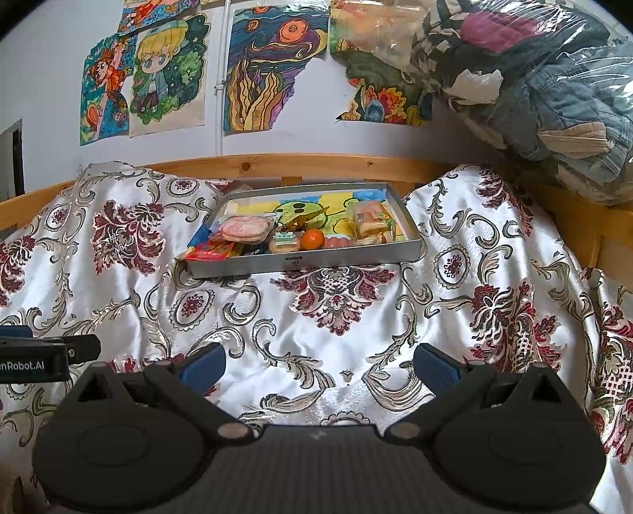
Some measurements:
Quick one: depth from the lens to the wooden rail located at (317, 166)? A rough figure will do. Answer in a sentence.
The wooden rail located at (317, 166) appears at a camera distance of 628mm.
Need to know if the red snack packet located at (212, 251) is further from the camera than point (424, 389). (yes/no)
Yes
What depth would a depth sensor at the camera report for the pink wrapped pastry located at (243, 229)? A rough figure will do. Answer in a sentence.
The pink wrapped pastry located at (243, 229) appears at a camera distance of 424mm.
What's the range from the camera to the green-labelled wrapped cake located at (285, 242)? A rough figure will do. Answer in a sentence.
Measured from the camera, the green-labelled wrapped cake located at (285, 242) is 422mm away.
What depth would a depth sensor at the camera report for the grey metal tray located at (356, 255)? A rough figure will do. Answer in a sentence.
The z-distance from the camera to the grey metal tray located at (356, 255) is 408mm.
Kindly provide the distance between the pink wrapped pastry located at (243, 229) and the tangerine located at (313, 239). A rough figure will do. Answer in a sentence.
The Euclidean distance from the pink wrapped pastry located at (243, 229) to the tangerine located at (313, 239) measures 109mm.
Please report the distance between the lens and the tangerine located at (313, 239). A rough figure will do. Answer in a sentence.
The z-distance from the camera to the tangerine located at (313, 239) is 397mm.
